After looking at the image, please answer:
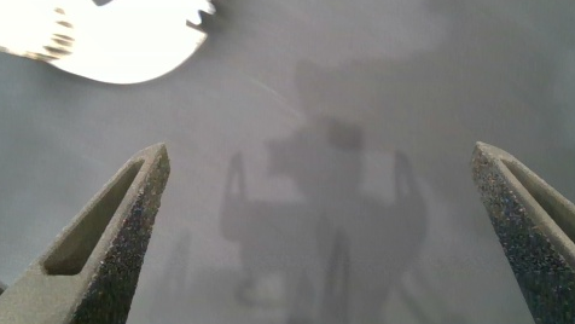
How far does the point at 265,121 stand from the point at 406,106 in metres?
0.09

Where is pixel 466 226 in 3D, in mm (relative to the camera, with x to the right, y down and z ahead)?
(113, 41, 246)

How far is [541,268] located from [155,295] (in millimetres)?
247

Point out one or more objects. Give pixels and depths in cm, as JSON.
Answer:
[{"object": "disc", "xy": [97, 40], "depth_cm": 25.0}]

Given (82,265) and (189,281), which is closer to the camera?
(82,265)

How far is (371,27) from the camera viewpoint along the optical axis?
24.1 cm

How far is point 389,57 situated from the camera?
242 millimetres

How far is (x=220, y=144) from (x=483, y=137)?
0.16 meters

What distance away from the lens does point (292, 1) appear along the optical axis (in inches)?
9.63

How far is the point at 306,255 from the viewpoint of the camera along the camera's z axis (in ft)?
0.84

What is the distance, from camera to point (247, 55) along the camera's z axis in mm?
250

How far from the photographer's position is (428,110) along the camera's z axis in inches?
9.53

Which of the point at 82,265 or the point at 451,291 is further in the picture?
the point at 451,291

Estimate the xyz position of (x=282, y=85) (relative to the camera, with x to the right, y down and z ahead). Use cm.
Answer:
(-0.4, -4.8, 24.9)

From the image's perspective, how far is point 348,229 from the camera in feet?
0.83

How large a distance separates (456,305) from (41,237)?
0.29m

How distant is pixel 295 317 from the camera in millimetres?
262
